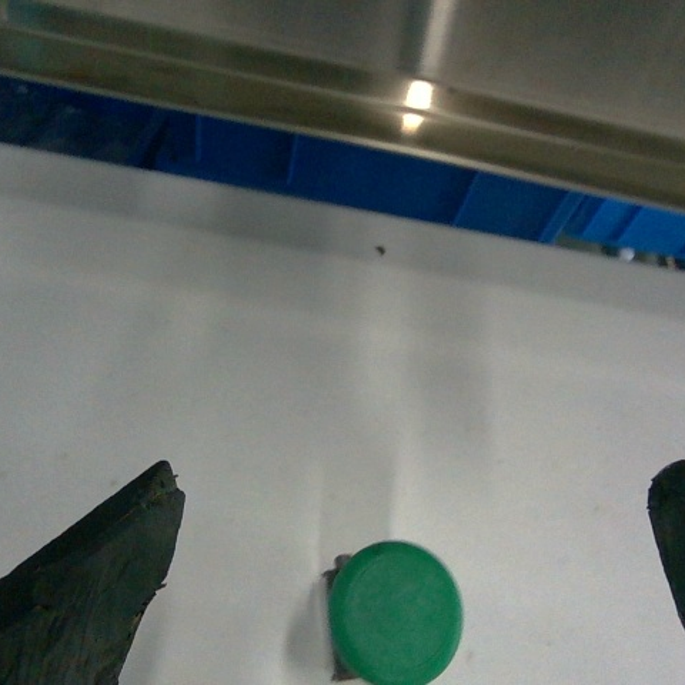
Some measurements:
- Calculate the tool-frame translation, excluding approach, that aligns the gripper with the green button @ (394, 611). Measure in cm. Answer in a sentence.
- The gripper should go 0.2 centimeters to the left and 6.7 centimeters down.
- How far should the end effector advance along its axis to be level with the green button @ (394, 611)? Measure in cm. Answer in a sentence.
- In the gripper's forward direction, the gap from the tips to the green button @ (394, 611) measures 2.2 centimeters.
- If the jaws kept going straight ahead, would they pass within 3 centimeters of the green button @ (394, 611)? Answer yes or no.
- no
